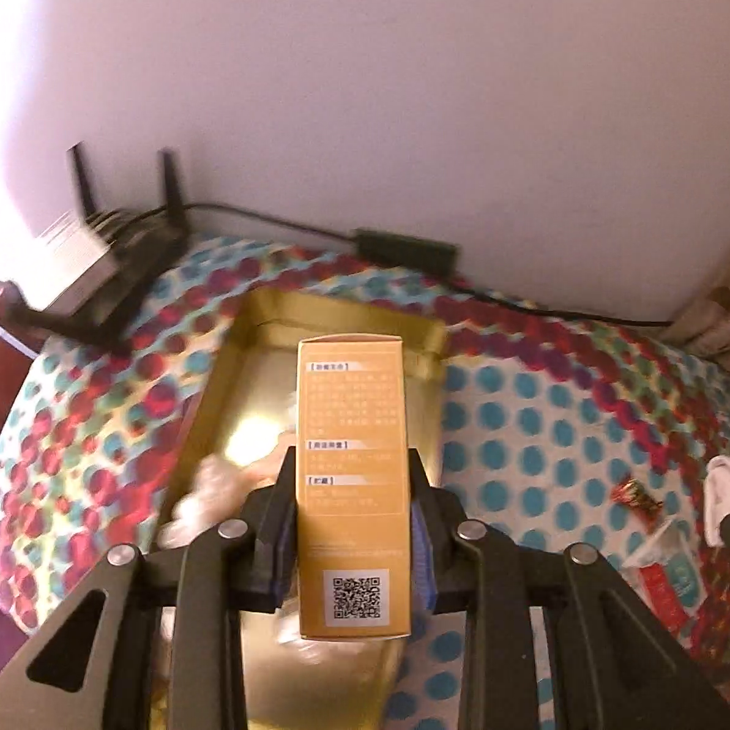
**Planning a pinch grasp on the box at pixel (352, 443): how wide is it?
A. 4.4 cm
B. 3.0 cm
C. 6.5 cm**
B. 3.0 cm

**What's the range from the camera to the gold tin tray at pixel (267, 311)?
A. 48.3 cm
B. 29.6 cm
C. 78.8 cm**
B. 29.6 cm

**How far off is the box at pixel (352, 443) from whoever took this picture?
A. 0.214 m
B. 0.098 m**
B. 0.098 m

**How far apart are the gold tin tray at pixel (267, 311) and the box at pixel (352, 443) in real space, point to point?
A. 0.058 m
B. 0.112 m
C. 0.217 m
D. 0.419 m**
C. 0.217 m

